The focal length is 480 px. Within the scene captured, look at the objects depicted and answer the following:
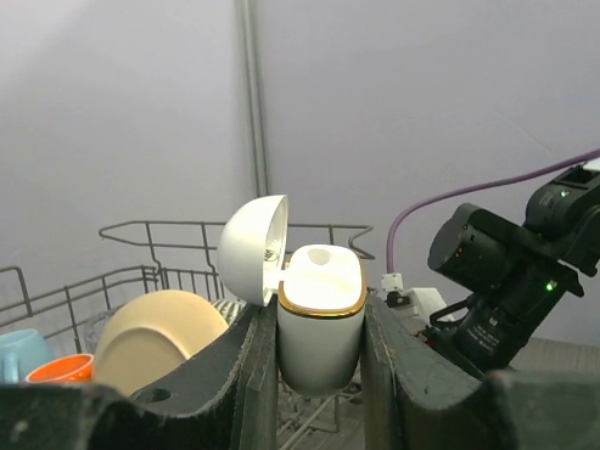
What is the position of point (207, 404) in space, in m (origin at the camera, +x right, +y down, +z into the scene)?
(-0.012, 0.024, 0.064)

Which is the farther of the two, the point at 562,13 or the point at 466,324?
the point at 562,13

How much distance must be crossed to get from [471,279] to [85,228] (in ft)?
1.963

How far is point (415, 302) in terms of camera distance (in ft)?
1.575

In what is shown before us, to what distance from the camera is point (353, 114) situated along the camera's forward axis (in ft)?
3.082

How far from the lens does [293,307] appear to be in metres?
0.114

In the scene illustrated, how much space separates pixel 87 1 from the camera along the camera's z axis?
2.462 ft

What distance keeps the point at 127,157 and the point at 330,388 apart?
2.518 feet

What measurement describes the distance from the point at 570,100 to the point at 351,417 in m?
0.577

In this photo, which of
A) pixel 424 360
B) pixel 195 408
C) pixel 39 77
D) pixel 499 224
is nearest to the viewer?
pixel 195 408

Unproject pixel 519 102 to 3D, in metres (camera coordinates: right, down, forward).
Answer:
(0.356, -0.199, 0.761)

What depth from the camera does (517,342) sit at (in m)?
0.403

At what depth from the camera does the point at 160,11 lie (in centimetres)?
85.8

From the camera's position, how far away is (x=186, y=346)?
1.288ft

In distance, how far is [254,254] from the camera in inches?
4.57

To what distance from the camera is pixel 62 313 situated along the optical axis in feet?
2.365

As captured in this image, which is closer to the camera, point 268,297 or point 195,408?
point 195,408

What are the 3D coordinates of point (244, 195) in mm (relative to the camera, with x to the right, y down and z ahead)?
(-120, -64, 1053)

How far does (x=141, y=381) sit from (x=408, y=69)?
69.3cm

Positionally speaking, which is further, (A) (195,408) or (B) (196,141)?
(B) (196,141)

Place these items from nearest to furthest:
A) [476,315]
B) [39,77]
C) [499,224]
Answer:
[499,224] < [476,315] < [39,77]

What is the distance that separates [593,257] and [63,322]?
2.275ft

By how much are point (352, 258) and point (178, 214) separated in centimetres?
80.7
